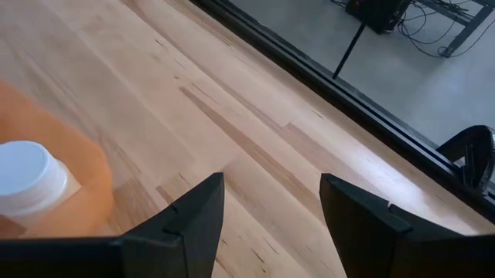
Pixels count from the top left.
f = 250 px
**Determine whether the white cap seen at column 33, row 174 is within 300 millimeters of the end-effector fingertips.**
yes

